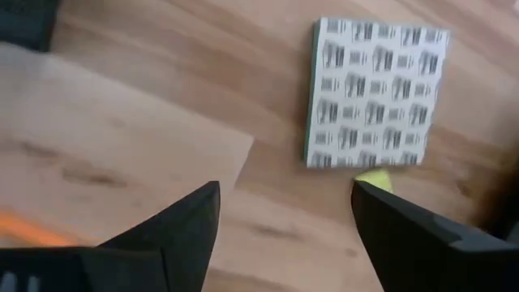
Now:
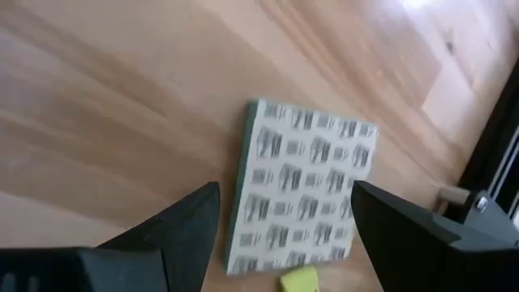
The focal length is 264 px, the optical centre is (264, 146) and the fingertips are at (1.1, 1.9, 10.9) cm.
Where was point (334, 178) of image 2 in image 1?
[400, 85]
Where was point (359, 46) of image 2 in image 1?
out of view
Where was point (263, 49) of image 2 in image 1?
out of view
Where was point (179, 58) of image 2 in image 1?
out of view
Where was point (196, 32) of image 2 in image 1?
out of view
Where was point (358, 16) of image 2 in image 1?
out of view
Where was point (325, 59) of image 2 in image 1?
out of view
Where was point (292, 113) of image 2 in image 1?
[352, 27]
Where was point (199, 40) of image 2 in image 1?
out of view
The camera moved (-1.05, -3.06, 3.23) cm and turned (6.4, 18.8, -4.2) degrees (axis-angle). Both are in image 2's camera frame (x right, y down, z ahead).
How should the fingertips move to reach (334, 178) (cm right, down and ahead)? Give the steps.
Match in image 1: (400, 85)
Lens distortion: small
Without the rotation = (400, 85) rotated by (-6.4, -18.8, 4.2) degrees = (304, 126)
Parallax in y = 126 - 178 = -52 px
Pixels from centre = 126 - 146 = -20 px
Depth = (focal length * move down - pixels from centre * move ahead) / parallax = (264 * (-3.06) - (-20) * 3.23) / (-52) = (-807.84 - (-64.6)) / (-52) = -743.24 / (-52) = 14.3 cm
Right of the camera = (x - centre x) * depth / focal length = (334 - 264) * 14.3 / 264 = 3.8 cm
Down from the camera = (y - centre y) * depth / focal length = (178 - 146) * 14.3 / 264 = 1.7 cm
From the fingertips = (right, down, depth) - fingertips = (3.8, 1.7, 14.3) - (1.1, 1.9, 10.9) = (2.7, -0.2, 3.4) cm
Would the fingertips close on that exact spot? no
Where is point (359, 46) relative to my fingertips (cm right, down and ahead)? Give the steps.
Match in image 1: out of view, so can't triangulate
Depth by eye ≈ 14.0 cm
Right of the camera = (x - centre x) * depth / focal length = (359 - 264) * 14.0 / 264 = 5.0 cm
Down from the camera = (y - centre y) * depth / focal length = (46 - 146) * 14.0 / 264 = -5.3 cm
From the fingertips = (right, down, depth) - fingertips = (5.0, -5.3, 14.0) - (1.1, 1.9, 10.9) = (3.9, -7.2, 3.1) cm
Would the fingertips close on that exact spot? no
